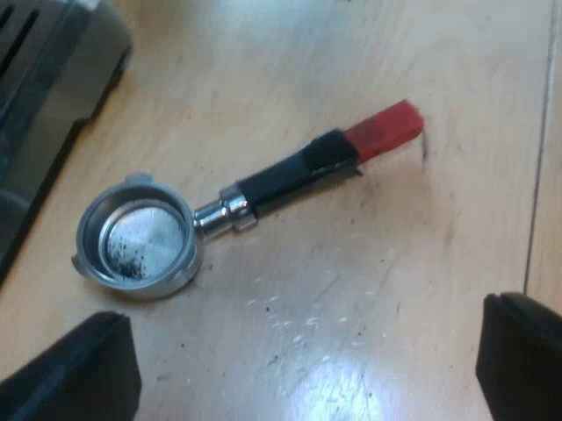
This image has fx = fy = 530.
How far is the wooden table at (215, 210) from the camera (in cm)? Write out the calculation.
Physical size ≈ 29.2 cm
Edges: (42, 210), (530, 210)
Size in pixels = 530 - 42 = 488 px
Distance from the camera = focal length · physical size / size in pixels = 530 · 29.2 / 488 = 31.7 cm
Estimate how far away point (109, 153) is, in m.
0.336
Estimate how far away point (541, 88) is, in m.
0.360
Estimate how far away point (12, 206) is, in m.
0.282
